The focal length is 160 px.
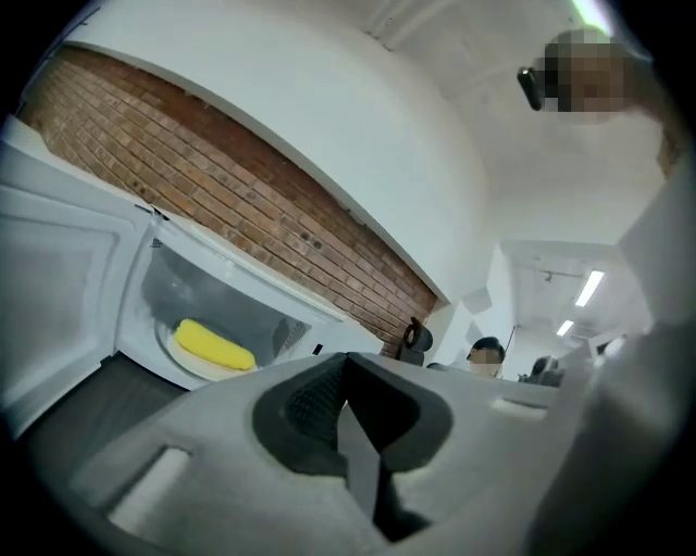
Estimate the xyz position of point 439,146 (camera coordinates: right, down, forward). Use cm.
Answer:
(65.6, -93.6, 90.6)

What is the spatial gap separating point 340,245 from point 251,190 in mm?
474

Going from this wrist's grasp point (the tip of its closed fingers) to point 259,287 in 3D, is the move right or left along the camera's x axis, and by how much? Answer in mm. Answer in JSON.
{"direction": "left", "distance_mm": 136}

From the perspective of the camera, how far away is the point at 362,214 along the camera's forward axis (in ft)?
2.451

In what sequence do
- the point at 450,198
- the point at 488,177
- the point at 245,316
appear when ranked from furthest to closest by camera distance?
the point at 488,177
the point at 450,198
the point at 245,316

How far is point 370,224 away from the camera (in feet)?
2.601

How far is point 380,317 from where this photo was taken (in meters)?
1.000

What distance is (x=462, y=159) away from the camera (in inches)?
42.05

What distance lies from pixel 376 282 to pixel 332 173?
0.619 meters

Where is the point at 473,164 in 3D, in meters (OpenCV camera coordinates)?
(1.213, -1.084, 1.179)

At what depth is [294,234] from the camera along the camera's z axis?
0.690m

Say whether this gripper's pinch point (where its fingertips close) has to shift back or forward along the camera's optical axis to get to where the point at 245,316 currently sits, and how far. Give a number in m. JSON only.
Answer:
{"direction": "forward", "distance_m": 0.282}

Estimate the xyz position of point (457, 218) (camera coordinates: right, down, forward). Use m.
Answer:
(0.826, -0.434, 1.079)

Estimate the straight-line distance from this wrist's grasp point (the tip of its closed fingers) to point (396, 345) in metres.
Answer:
1.165

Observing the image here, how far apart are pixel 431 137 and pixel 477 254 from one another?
1.105 metres

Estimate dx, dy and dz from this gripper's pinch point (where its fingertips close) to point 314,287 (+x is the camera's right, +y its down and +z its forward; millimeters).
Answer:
(-169, 2, 658)

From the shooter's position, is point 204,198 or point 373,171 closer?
point 204,198

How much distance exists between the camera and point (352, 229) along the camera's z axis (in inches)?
32.38

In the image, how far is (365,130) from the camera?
634 mm

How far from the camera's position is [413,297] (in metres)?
1.134

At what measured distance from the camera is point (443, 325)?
45.53 inches

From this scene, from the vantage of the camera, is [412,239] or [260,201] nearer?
[260,201]

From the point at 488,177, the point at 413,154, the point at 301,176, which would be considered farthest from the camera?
the point at 488,177

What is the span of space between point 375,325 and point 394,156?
38.27 inches

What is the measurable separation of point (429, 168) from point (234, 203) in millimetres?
1090

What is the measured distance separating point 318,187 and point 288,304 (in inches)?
25.61
